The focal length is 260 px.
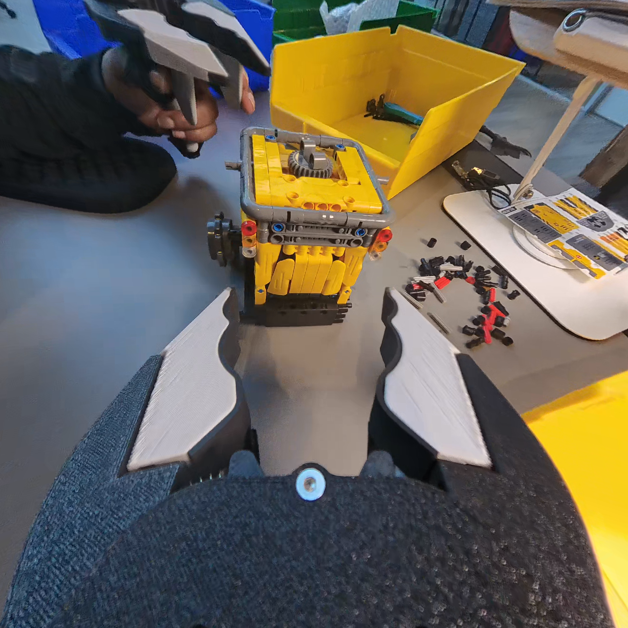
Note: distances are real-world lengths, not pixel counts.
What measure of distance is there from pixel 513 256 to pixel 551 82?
4885 millimetres

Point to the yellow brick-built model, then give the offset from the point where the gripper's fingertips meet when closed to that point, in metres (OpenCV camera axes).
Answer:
(305, 210), offset (-0.004, -0.039, -0.016)

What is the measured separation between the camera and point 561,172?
1.925m

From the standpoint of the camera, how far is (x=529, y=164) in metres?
0.428

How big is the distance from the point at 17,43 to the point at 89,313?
392.3 cm

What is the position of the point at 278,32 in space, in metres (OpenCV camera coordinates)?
(-0.071, -0.567, 0.531)

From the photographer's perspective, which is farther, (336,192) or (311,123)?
(311,123)

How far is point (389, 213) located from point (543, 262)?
254 millimetres

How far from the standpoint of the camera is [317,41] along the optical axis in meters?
0.341

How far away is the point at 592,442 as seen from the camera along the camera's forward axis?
190 mm

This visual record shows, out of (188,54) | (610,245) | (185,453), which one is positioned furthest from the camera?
(610,245)

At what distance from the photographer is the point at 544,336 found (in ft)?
0.790

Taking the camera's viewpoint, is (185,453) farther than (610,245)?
No

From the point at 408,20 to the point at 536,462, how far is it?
2.463 ft

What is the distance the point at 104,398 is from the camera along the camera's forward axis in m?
0.178

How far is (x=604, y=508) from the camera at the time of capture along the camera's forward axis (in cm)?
16.7

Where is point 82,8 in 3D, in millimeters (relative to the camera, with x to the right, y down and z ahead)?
(-364, -479, 414)

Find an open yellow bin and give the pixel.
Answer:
[425, 102]

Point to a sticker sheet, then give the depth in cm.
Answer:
(577, 231), 31.8 cm

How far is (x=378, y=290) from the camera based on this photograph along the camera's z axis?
0.254m
